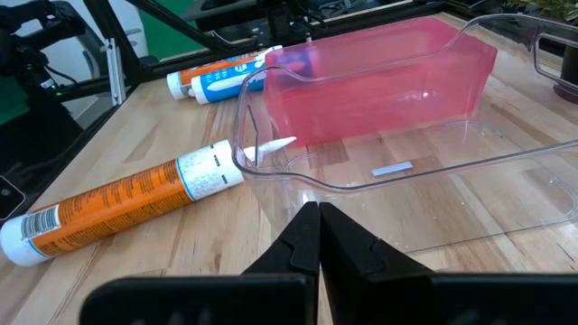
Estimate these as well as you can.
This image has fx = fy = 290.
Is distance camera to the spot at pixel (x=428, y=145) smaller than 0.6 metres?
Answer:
Yes
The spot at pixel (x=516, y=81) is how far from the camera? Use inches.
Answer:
Approximately 14.5 inches
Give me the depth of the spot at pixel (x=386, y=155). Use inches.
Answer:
Approximately 12.1 inches
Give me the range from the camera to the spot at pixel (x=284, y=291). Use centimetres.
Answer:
Approximately 3.4 centimetres
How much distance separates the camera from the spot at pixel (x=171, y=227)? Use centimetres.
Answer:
Approximately 28.8 centimetres
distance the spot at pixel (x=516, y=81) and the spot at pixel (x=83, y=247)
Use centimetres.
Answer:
Approximately 53.3 centimetres
